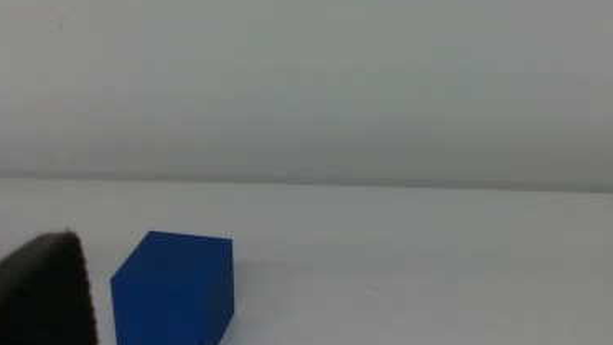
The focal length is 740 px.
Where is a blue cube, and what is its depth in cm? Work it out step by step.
Position in the image: (175, 279)
Edge pixels: (113, 293), (232, 305)
Size in the image = sqrt((232 - 113)^2 + (305 - 293)^2) = 120 px
True size ≈ 6.9 cm
Depth = focal length * true size / size in the image = 740 * 6.9 / 120 = 42.5 cm
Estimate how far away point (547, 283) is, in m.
0.491
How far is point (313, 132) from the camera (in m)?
0.643
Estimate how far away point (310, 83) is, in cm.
62.6
